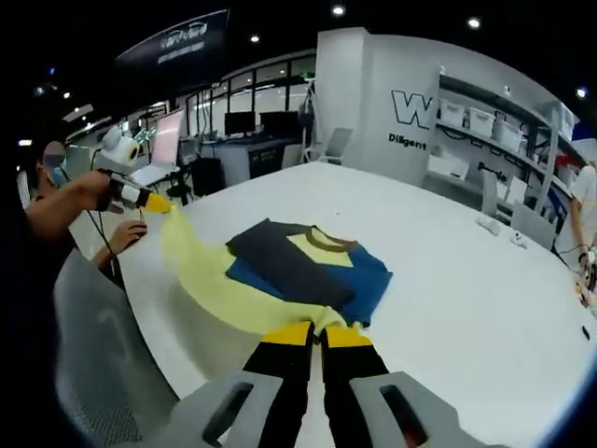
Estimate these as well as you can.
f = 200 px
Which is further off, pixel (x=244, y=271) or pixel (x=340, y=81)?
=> pixel (x=340, y=81)
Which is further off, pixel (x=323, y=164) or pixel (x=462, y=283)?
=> pixel (x=323, y=164)
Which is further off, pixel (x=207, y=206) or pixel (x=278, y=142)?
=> pixel (x=278, y=142)
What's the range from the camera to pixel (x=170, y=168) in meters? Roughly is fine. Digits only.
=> 0.59
